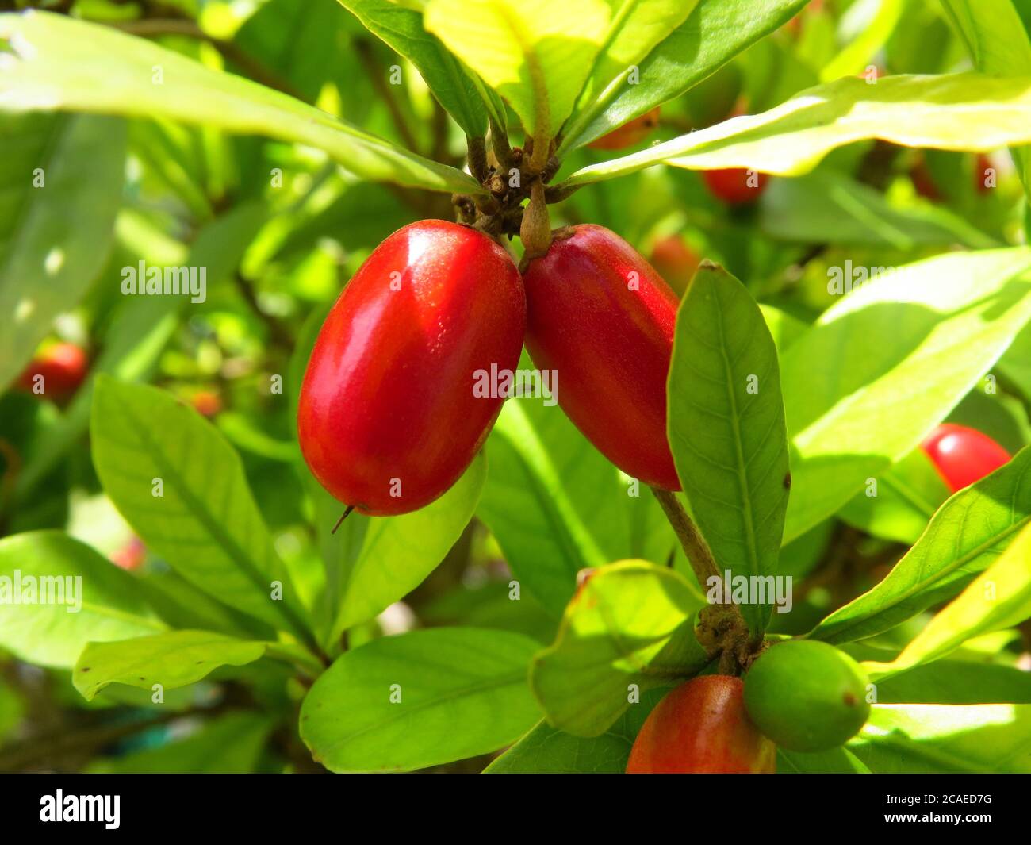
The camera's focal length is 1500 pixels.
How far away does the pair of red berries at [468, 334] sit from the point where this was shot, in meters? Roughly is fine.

It's 0.12 meters away.

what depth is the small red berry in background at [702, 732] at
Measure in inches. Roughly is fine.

I'd estimate 5 inches.

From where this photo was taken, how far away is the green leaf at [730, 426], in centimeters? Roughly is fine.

The camera is 13 centimeters from the green leaf at [730, 426].

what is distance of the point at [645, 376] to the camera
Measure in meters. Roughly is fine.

0.13 meters, roughly.

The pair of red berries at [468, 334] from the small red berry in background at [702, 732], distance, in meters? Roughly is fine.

roughly 0.04 meters

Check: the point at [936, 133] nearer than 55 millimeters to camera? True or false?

False

